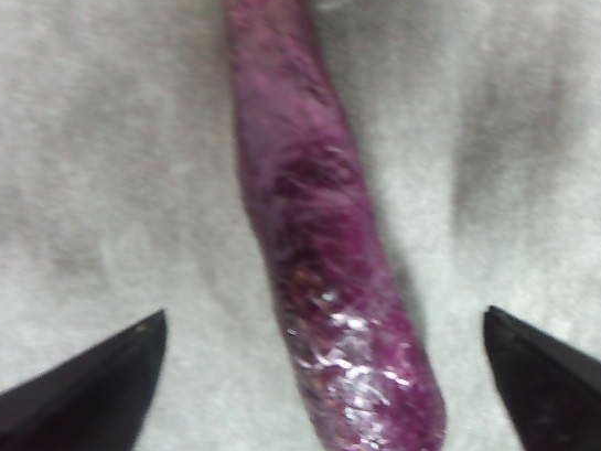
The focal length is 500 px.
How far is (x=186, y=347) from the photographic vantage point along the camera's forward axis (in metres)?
0.108

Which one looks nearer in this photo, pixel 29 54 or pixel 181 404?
pixel 181 404

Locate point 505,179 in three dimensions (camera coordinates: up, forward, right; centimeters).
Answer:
(1.5, 16.2, 6.8)

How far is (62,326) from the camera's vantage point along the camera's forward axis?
0.156 meters

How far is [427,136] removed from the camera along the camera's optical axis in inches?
6.22

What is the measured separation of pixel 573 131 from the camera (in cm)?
16.2

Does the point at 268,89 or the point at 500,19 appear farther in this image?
the point at 500,19

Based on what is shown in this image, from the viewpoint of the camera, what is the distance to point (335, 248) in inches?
4.86

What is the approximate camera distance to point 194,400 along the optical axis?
104 millimetres

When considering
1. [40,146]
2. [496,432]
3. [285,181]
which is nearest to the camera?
[496,432]

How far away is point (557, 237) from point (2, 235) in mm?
175

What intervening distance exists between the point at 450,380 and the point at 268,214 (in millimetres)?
59

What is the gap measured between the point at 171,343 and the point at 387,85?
105 mm

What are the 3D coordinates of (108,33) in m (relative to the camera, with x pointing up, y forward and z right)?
(0.054, 0.145, -0.054)

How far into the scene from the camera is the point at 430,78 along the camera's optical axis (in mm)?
155

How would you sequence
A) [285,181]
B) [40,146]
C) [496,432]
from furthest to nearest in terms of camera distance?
[40,146]
[285,181]
[496,432]

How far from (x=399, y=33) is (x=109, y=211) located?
103mm

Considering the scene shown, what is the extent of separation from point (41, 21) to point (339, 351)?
0.400 ft

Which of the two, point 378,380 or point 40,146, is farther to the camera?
point 40,146

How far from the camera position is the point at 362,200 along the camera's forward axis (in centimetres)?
12.7

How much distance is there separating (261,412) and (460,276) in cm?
8.0

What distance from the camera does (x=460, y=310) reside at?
0.551 feet

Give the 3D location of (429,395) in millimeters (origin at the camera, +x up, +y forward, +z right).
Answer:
(-45, 133, 34)
